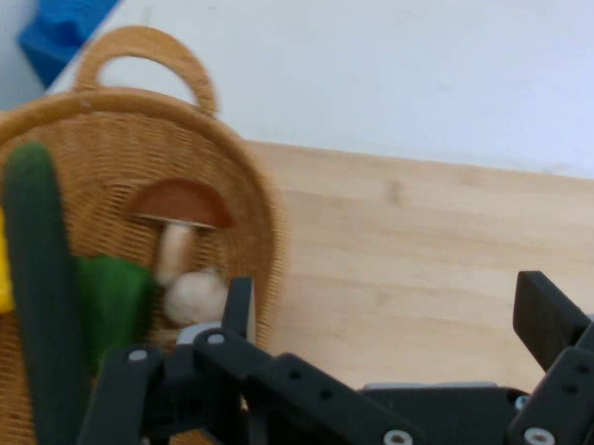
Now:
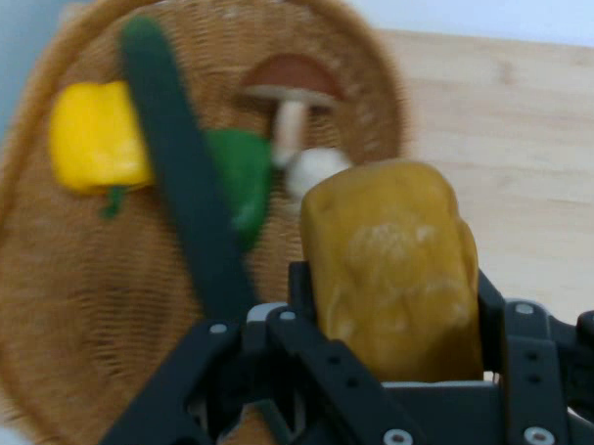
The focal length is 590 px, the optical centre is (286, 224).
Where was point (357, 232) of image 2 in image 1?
out of view
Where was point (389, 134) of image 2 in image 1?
[266, 259]
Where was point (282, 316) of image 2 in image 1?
on the gripper
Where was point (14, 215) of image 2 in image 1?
out of view
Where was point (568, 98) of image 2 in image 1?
[453, 215]
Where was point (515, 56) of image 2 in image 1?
[405, 172]
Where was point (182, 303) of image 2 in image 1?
hidden
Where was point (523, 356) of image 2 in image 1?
on the gripper
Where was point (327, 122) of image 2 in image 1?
[215, 237]
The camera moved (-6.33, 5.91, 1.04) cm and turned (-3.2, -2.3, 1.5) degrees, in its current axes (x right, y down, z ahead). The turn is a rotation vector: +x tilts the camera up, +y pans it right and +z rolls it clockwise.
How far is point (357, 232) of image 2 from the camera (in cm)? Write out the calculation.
Same point in image 1: out of view, so can't triangulate
Estimated depth ~ 15.7 cm
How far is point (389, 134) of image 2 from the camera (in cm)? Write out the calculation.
Same point in image 1: (266, 259)
Lens distortion: small
With the camera's turn undone = (266, 259) rotated by (3.2, 2.3, -1.5) degrees = (290, 226)
Shift in x = 290 - 389 = -99 px
Pixels from centre = 290 - 286 = 4 px
Depth = (focal length * move right - pixels from centre * move ahead) / shift = (590 * (-6.33) - 4 * 1.04) / (-99) = (-3734.7 - 4.16) / (-99) = -3738.86 / (-99) = 37.8 cm
